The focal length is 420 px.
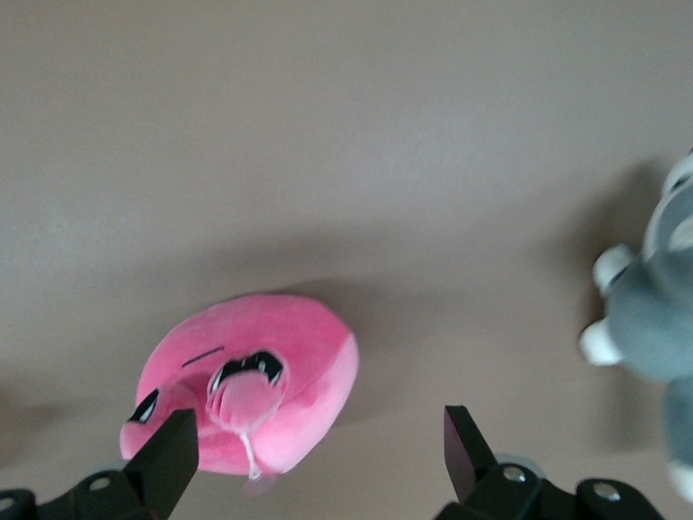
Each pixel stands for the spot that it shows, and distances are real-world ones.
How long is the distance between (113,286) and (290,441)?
0.26m

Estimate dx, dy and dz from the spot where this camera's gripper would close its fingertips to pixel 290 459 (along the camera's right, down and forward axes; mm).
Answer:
(-34, 92, 155)

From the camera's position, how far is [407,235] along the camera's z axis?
0.41 m

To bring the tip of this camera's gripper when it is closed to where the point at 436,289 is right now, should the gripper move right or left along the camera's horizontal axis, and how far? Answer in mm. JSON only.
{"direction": "right", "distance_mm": 97}

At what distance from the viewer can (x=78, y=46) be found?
1.292 ft

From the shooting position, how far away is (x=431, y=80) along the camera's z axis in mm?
383

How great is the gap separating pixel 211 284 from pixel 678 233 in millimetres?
386

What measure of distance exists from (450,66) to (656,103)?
0.19 meters

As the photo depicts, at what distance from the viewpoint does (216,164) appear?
15.90 inches

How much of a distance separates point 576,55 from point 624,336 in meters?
0.25

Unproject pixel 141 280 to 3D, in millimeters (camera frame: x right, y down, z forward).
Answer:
(-211, 19, 424)

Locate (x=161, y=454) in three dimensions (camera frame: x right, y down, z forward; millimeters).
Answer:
(-54, 56, 121)

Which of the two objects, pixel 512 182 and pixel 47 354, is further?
pixel 47 354

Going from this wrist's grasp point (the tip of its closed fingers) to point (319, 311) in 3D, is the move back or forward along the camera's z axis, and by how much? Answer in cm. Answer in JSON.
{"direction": "forward", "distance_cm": 19.4}

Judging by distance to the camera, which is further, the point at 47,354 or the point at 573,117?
the point at 47,354

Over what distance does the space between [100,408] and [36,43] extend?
0.37m

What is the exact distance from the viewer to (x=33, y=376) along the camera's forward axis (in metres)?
0.45

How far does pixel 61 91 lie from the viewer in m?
0.40

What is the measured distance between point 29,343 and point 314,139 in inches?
14.58

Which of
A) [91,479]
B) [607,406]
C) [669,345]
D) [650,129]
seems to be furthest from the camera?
[607,406]

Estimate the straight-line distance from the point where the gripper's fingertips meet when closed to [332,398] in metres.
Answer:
0.17

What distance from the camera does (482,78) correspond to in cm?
38.1

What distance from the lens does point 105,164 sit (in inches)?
16.10

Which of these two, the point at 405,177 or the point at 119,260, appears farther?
the point at 119,260

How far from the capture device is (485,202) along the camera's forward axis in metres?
0.40

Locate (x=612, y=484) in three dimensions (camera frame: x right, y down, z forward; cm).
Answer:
(6.1, 5.1, 9.6)

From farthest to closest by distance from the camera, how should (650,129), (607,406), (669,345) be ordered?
(607,406) → (650,129) → (669,345)
